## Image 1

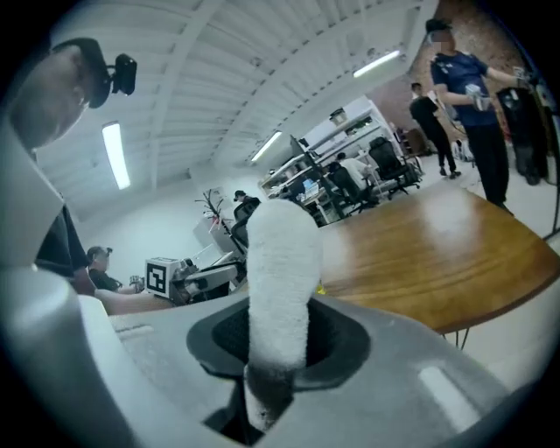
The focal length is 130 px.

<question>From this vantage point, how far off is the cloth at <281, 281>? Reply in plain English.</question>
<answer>Somewhere near 0.09 m.</answer>
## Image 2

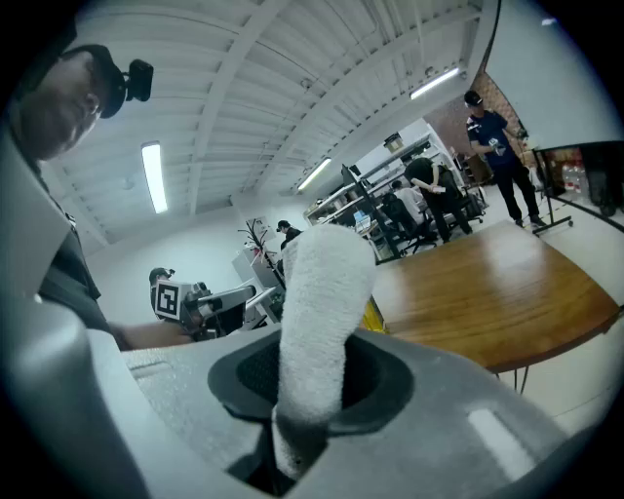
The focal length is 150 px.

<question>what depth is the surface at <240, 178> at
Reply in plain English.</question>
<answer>The depth is 2.72 m.</answer>
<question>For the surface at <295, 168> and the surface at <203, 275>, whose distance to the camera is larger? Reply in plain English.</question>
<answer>It's the surface at <295, 168>.</answer>
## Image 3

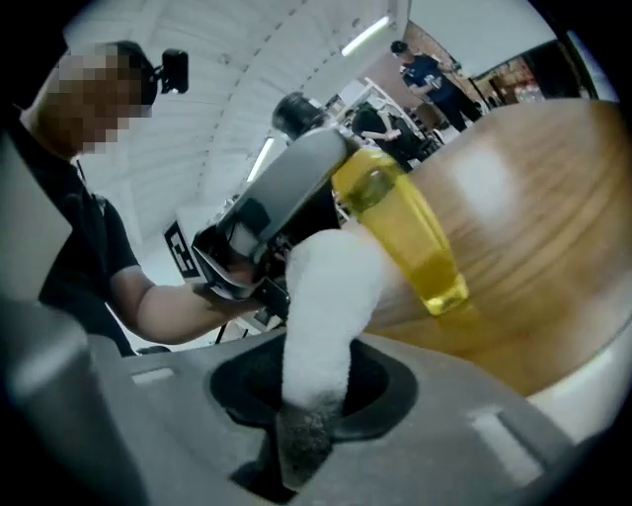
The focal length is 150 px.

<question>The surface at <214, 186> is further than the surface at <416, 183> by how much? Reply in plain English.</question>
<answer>Looks like 2.48 m.</answer>
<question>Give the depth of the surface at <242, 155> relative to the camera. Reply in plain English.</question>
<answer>Roughly 2.81 m from the viewpoint.</answer>
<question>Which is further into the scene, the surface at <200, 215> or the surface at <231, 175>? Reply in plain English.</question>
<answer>Probably the surface at <231, 175>.</answer>
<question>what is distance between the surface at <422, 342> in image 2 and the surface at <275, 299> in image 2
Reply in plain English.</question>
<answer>About 2.26 m apart.</answer>
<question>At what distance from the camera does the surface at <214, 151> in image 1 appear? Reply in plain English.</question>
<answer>Looks like 2.78 m.</answer>
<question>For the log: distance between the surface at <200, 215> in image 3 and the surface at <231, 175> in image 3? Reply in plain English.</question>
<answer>1.27 m or so.</answer>
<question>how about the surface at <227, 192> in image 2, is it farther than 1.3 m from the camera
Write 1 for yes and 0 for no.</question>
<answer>1</answer>
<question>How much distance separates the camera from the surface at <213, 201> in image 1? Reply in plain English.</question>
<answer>Close to 2.88 m.</answer>
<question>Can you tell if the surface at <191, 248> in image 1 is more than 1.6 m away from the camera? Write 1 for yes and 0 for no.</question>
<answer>1</answer>
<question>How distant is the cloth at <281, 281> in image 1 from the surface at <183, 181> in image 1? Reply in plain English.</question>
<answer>Straight line: 3.60 m.</answer>
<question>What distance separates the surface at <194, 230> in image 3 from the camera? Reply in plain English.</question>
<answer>2.35 m or so.</answer>
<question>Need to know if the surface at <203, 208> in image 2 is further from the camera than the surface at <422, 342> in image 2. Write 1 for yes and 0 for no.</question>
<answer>1</answer>
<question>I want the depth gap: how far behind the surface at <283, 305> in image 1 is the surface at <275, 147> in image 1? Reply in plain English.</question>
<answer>Roughly 3.92 m.</answer>
